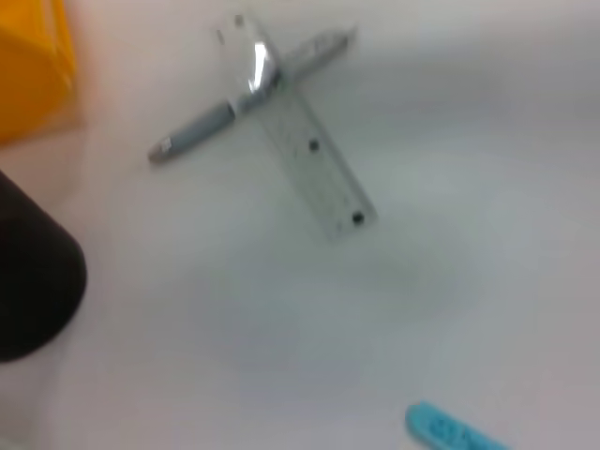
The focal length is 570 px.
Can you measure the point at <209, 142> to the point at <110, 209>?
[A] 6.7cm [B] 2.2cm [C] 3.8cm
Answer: A
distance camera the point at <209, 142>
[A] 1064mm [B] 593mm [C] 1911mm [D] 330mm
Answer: D
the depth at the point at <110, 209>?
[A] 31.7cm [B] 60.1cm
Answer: A
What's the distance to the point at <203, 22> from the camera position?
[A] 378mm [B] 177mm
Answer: A
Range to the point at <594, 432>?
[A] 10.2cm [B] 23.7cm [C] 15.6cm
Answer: B
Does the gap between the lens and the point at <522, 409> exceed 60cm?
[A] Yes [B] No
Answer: B
